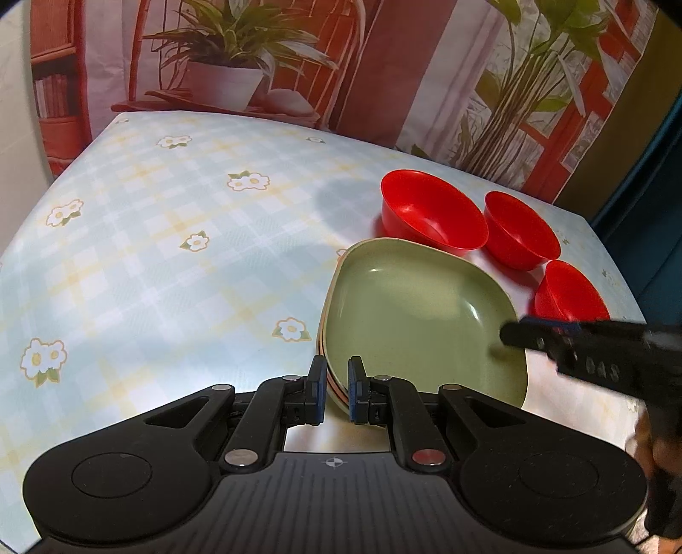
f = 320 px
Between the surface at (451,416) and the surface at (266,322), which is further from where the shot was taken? the surface at (266,322)
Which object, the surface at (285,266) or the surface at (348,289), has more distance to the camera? the surface at (285,266)
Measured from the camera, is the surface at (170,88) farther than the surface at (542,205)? no
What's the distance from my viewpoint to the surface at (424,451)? 0.061 m
